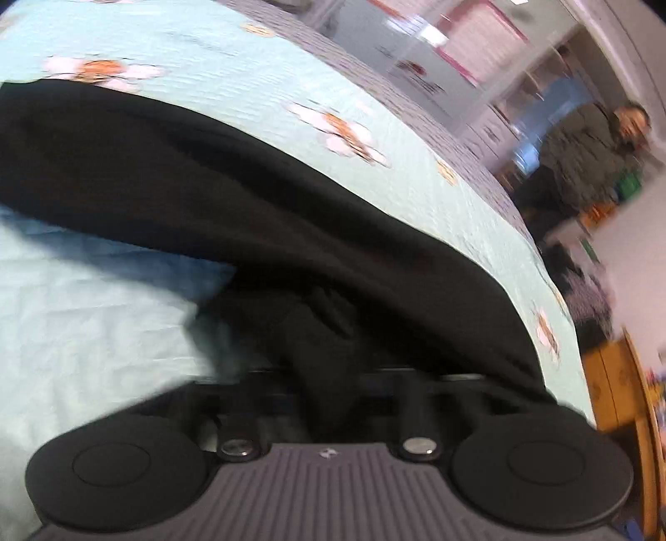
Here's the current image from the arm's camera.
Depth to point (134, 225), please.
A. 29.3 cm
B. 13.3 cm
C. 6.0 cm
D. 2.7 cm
B.
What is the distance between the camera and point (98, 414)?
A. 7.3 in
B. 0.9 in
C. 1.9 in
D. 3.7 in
D.
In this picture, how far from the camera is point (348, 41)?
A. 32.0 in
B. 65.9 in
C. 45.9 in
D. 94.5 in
B.
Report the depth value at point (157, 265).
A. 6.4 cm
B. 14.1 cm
B.
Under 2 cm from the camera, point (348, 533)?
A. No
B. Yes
A.
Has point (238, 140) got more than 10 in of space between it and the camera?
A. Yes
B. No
B.
